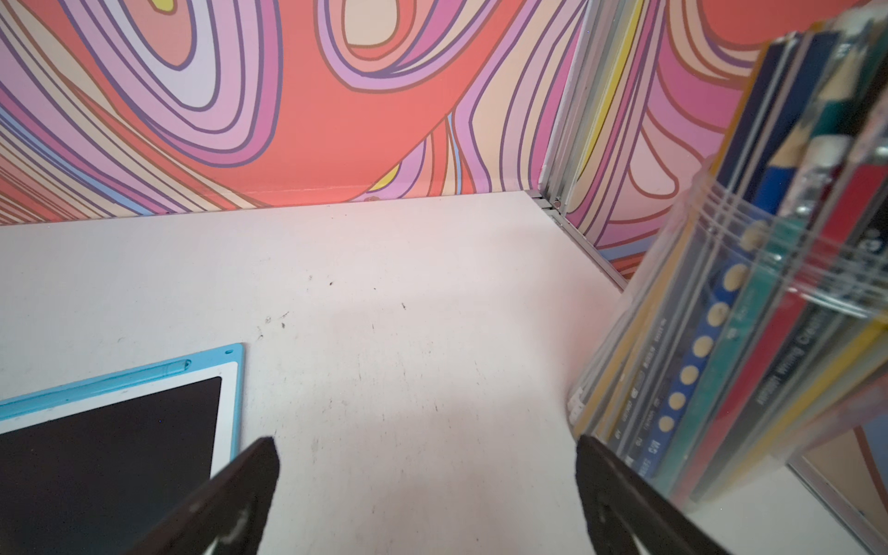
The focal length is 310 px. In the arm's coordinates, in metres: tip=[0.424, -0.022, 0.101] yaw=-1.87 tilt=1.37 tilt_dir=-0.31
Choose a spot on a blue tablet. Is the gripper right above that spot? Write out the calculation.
Blue tablet: pixel (111, 432)
Going straight down, the gripper lands at: (427, 546)
Error right in the picture ≈ -0.184 m
Error up in the picture ≈ 0.044 m
Picture right, in the arm's axes = (cos(yaw), sin(yaw)) = (cos(-1.87), sin(-1.87)) = (-0.295, -0.956)
Picture up, in the arm's axes = (-sin(yaw), cos(yaw)) = (0.956, -0.295)
Move = error right × picture right + error up × picture up = -0.184 × (-0.295, -0.956) + 0.044 × (0.956, -0.295) = (0.096, 0.163) m
Target = tip + move = (0.424, -0.022) + (0.096, 0.163) = (0.520, 0.141) m
Distance to move = √(0.096² + 0.163²) = 0.189 m
Lined up (within 0.02 m)? 0.189 ≥ 0.02, so no
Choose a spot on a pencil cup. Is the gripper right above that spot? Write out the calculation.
Pencil cup: pixel (745, 336)
Going straight down, the gripper lands at: (427, 546)
Error right in the picture ≈ 0.108 m
Error up in the picture ≈ 0.031 m
Picture right, in the arm's axes = (cos(yaw), sin(yaw)) = (cos(-1.87), sin(-1.87)) = (-0.295, -0.956)
Picture up, in the arm's axes = (-sin(yaw), cos(yaw)) = (0.956, -0.295)
Move = error right × picture right + error up × picture up = 0.108 × (-0.295, -0.956) + 0.031 × (0.956, -0.295) = (-0.002, -0.112) m
Target = tip + move = (0.424, -0.022) + (-0.002, -0.112) = (0.422, -0.134) m
Distance to move = √((-0.002)² + (-0.112)²) = 0.112 m
Lined up (within 0.02 m)? 0.112 ≥ 0.02, so no
